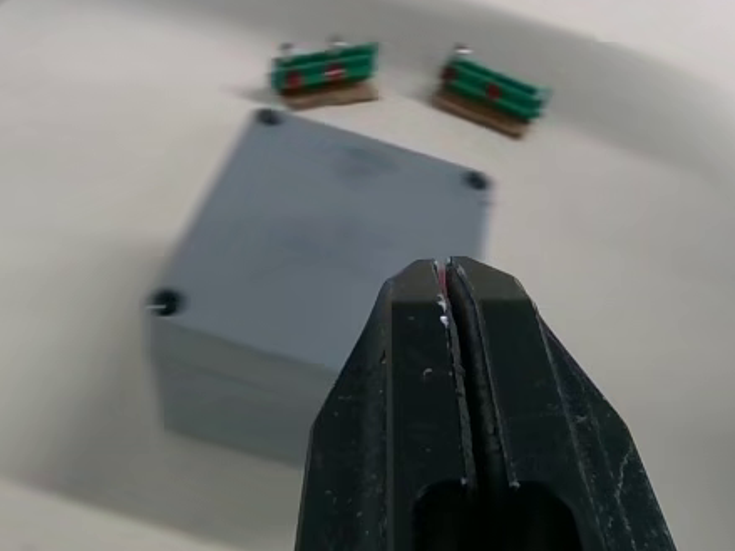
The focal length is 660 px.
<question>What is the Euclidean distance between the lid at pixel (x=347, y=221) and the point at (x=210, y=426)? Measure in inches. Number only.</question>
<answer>2.5</answer>
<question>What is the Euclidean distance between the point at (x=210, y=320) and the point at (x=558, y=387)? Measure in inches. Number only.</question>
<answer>3.6</answer>
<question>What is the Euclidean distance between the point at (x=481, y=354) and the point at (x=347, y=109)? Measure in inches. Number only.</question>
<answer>8.9</answer>
